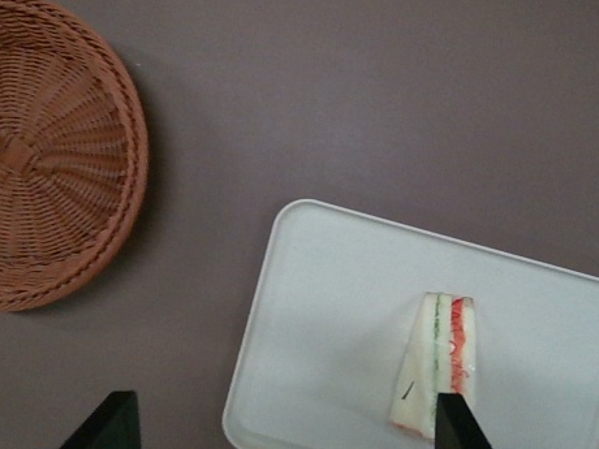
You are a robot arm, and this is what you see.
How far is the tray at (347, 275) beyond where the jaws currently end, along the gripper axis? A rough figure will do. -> 34 cm
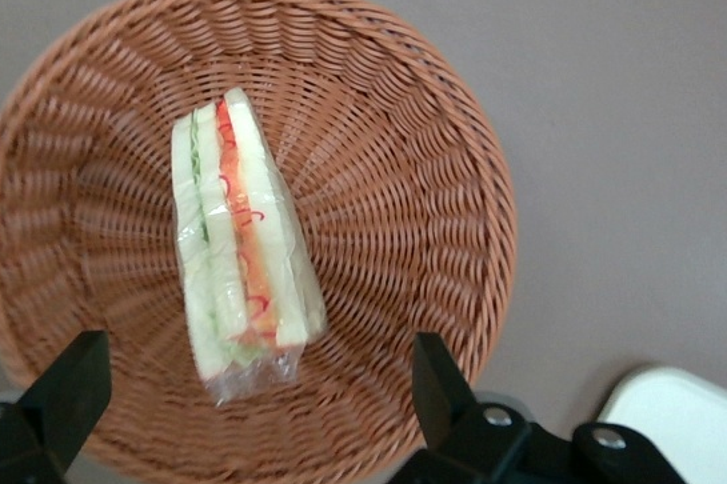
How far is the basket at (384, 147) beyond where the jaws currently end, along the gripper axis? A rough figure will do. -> 16 cm
